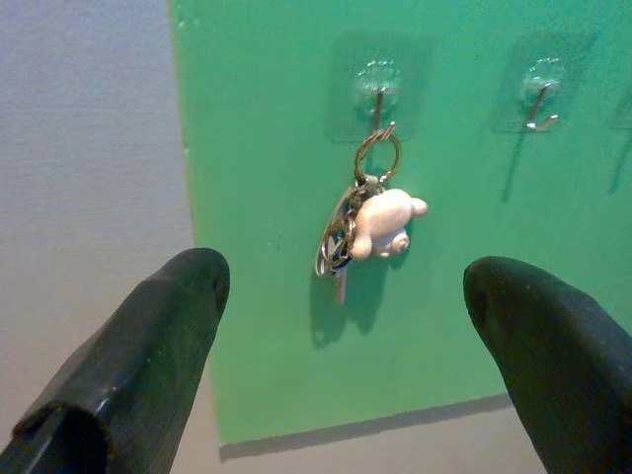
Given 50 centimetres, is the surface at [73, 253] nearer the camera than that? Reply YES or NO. YES
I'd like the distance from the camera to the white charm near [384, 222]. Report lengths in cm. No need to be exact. It's 20 centimetres away.
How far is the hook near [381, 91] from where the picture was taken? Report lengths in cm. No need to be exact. 18 centimetres.
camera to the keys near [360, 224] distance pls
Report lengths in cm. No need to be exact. That's 20 centimetres.
